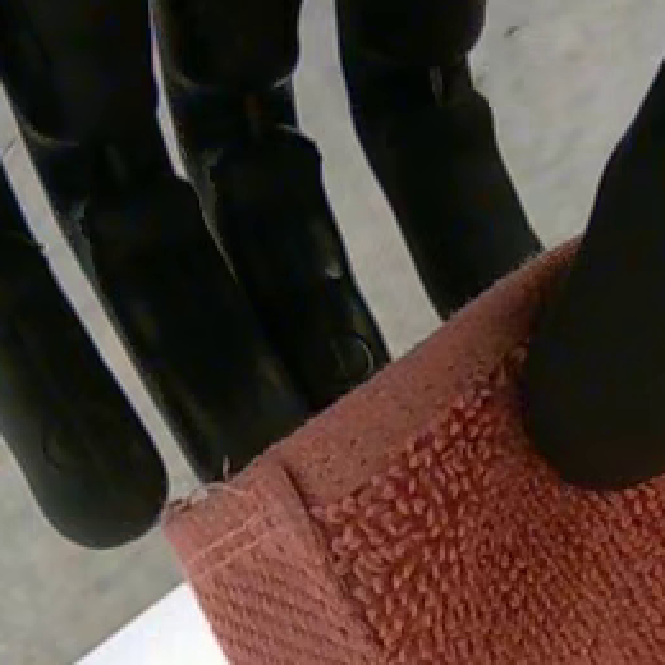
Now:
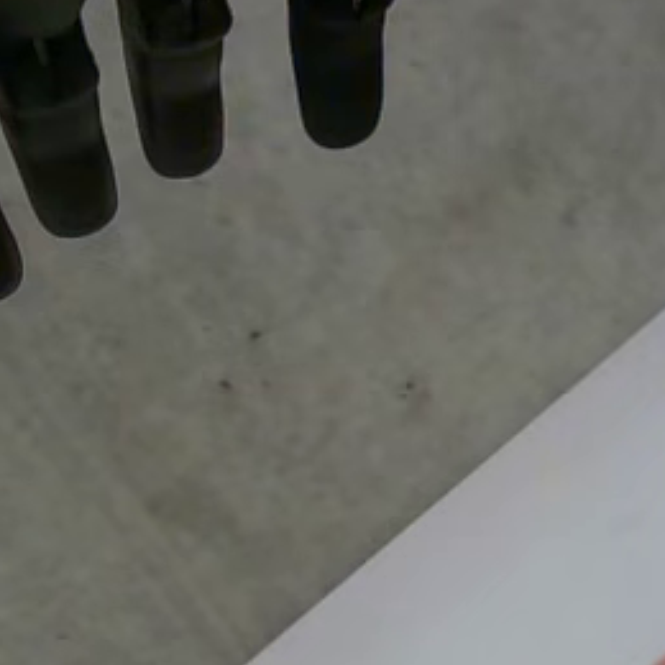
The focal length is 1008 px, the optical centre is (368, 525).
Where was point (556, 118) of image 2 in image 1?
out of view
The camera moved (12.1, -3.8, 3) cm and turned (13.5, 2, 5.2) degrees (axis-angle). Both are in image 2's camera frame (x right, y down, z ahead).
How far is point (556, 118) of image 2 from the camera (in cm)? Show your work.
Same point in image 1: out of view, so can't triangulate
Estimated depth ≈ 77.3 cm
